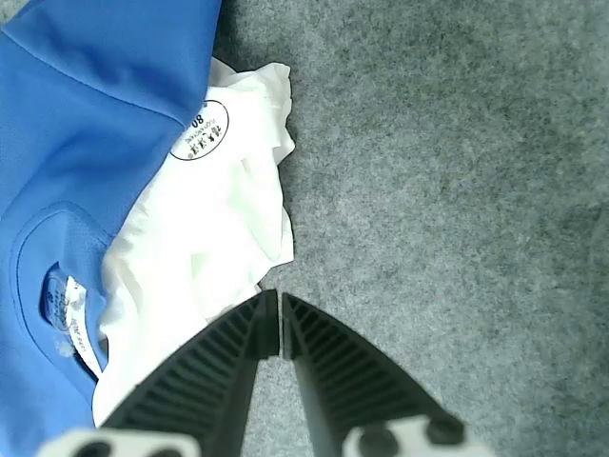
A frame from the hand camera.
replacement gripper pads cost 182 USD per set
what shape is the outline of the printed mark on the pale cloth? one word circle
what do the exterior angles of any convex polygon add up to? They always add up to 360 degrees, taking one at each vertex.
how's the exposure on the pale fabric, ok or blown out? blown out in places
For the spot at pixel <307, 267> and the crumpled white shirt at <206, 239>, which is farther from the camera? the spot at pixel <307, 267>
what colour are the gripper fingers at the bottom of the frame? mostly black
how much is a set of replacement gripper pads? 182 USD
